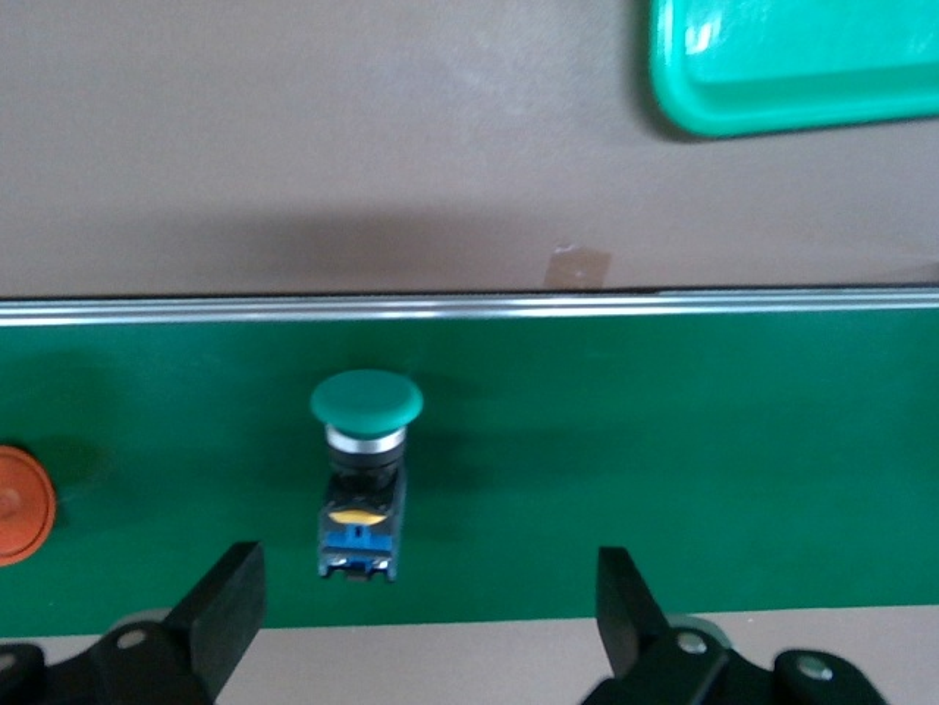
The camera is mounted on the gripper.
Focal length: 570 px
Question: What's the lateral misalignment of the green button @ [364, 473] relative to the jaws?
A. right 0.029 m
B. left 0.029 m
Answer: B. left 0.029 m

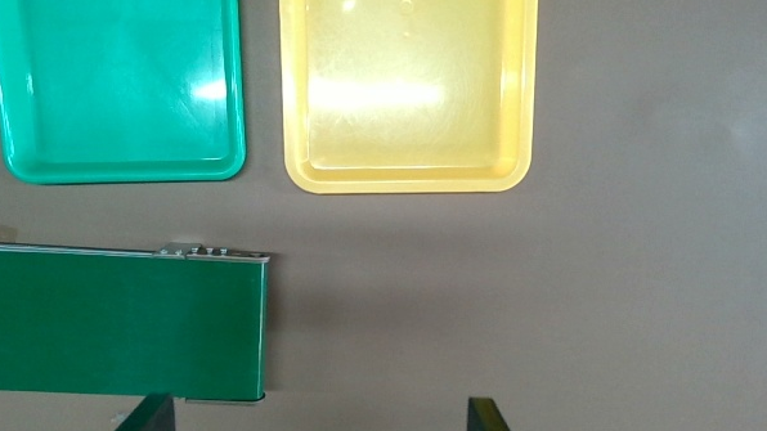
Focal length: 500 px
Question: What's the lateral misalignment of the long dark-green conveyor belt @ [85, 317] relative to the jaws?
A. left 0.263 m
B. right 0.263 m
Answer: A. left 0.263 m

